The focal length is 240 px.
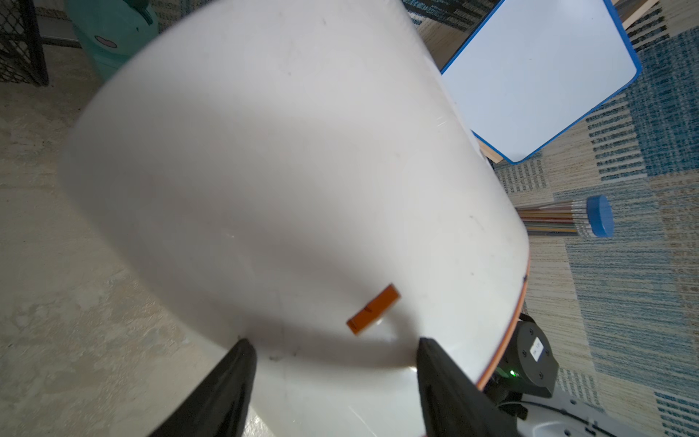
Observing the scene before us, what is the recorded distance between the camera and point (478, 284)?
0.352 ft

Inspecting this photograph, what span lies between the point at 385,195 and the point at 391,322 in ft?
0.15

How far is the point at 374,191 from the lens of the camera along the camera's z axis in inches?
3.54

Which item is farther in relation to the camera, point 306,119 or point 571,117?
point 571,117

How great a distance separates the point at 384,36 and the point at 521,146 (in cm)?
52.8

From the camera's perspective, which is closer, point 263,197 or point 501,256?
point 263,197

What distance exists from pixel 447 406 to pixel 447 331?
31mm

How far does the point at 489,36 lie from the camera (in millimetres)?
336

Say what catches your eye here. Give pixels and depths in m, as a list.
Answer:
- white shell (284, 170): 0.081 m

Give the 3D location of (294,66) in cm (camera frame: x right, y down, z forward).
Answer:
(-1.5, -4.6, 8.1)

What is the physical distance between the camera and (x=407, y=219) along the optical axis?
0.09 m

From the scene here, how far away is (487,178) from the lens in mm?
122

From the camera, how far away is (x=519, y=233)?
0.13 m

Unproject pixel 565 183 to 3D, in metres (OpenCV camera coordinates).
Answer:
(0.526, -0.064, 0.567)

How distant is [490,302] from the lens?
0.361 feet

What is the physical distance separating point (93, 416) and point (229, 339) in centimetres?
24.1

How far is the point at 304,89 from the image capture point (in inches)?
3.24

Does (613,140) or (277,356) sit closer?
(277,356)
